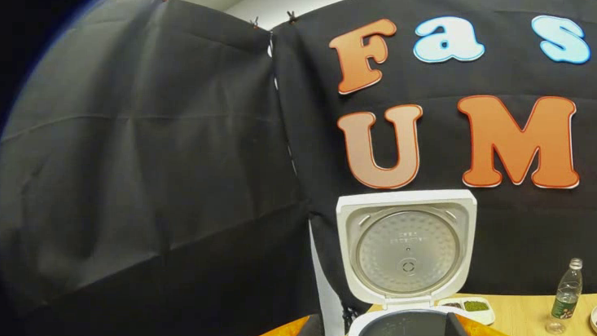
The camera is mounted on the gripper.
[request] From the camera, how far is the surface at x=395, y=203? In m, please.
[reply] around 0.39 metres
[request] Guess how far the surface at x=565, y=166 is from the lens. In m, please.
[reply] around 0.44 metres
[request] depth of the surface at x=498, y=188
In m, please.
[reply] around 0.60 metres
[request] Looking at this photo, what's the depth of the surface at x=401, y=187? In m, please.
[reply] around 0.85 metres
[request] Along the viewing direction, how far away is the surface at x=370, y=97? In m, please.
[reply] around 0.92 metres
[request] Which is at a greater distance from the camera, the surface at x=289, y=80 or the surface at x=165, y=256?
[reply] the surface at x=289, y=80
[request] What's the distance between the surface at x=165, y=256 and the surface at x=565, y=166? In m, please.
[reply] around 1.10 metres
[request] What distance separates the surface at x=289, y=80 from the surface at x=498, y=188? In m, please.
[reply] around 1.02 metres
